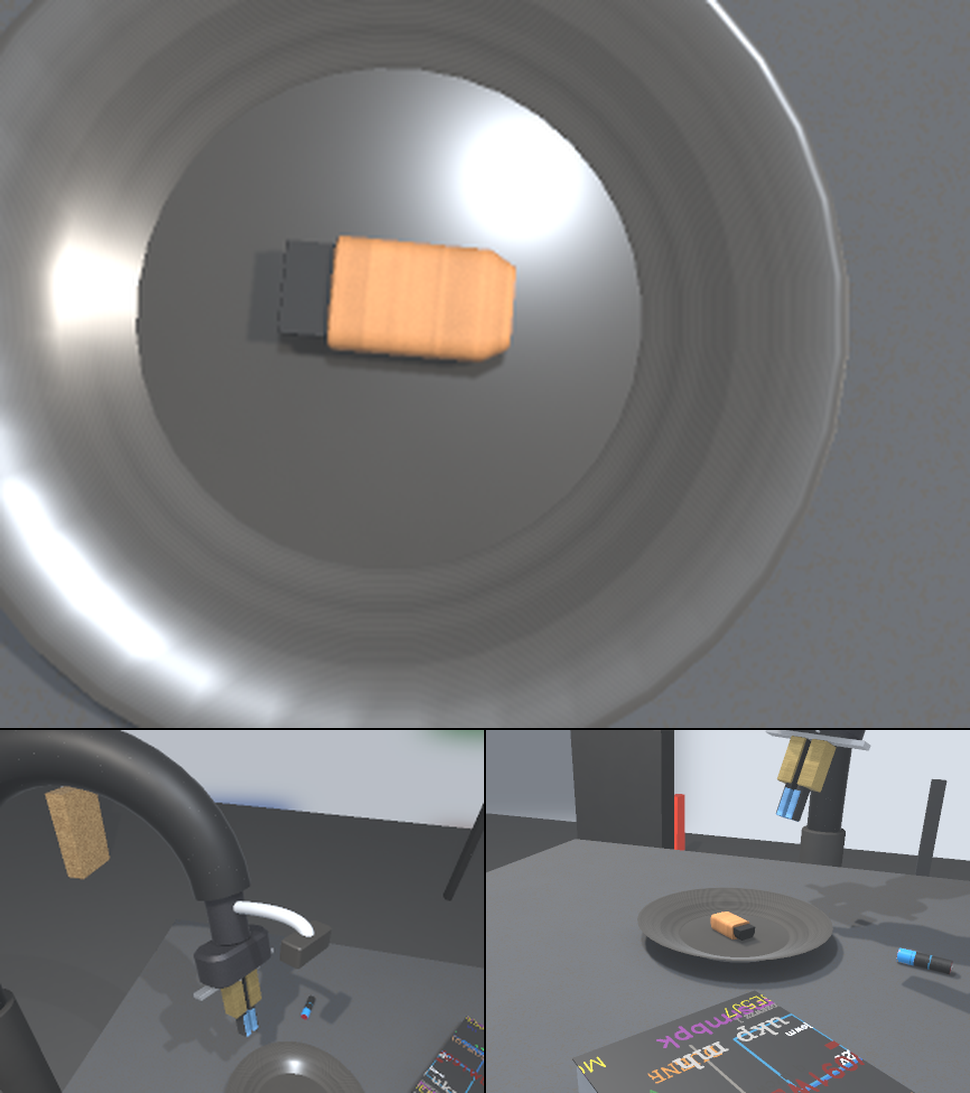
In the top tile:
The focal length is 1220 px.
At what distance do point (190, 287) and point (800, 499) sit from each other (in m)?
0.148

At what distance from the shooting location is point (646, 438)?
0.938ft

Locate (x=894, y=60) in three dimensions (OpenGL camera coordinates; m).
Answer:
(0.103, 0.077, -0.300)

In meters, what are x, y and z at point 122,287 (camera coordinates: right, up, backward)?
(-0.084, 0.018, -0.285)

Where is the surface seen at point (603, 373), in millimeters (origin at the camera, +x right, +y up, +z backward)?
(28, -2, -289)

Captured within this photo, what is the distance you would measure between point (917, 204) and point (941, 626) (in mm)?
104

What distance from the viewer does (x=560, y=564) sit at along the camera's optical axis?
0.925 ft

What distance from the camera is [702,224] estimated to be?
28.5 cm

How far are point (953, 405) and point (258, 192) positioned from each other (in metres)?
0.177

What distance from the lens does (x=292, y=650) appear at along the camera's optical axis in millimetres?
275

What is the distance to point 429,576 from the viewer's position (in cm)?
28.4

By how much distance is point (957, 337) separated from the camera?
297mm

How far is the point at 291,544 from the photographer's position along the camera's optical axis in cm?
28.4

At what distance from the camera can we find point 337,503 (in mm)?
285

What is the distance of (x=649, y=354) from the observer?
0.947ft
